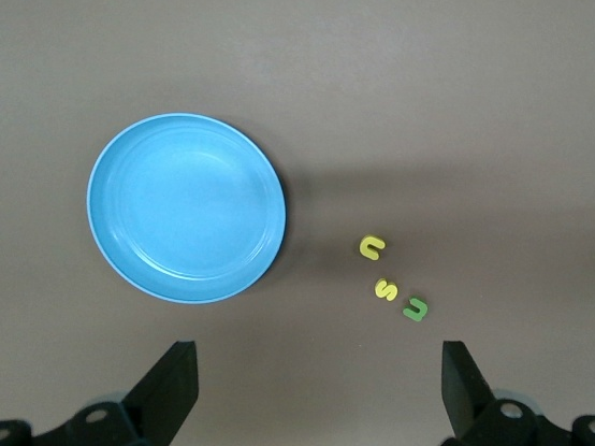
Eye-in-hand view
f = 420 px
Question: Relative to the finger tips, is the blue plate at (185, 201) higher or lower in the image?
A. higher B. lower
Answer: A. higher

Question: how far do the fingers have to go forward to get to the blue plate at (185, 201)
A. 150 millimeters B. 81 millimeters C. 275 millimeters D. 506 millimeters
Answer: C. 275 millimeters

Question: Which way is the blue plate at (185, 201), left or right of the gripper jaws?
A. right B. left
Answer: B. left

